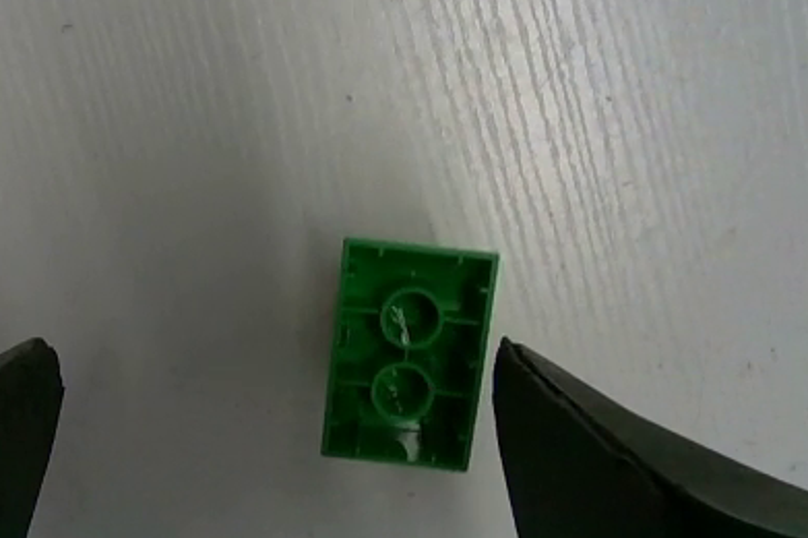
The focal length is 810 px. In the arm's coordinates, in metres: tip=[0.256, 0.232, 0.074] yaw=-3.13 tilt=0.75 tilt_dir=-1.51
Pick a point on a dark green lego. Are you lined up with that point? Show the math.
Dark green lego: at (408, 352)
Where the gripper would land if it went straight down: (296, 302)
Offset right in the picture ≈ 0.026 m
Offset up in the picture ≈ -0.003 m
Picture right, in the arm's axes = (cos(yaw), sin(yaw)) = (cos(-3.13), sin(-3.13)) = (-1.000, -0.012)
Picture up, in the arm's axes = (-sin(yaw), cos(yaw)) = (0.012, -1.000)
Move = offset right * picture right + offset up * picture up = 0.026 * (-1.000, -0.012) + (-0.003) * (0.012, -1.000) = (-0.026, 0.003) m
New position = tip + move = (0.256, 0.232) + (-0.026, 0.003) = (0.230, 0.235) m
Length of the move = sqrt((-0.026)^2 + 0.003^2) = 0.026 m
Lined up (within 0.02 m)? 0.026 >= 0.02, so no
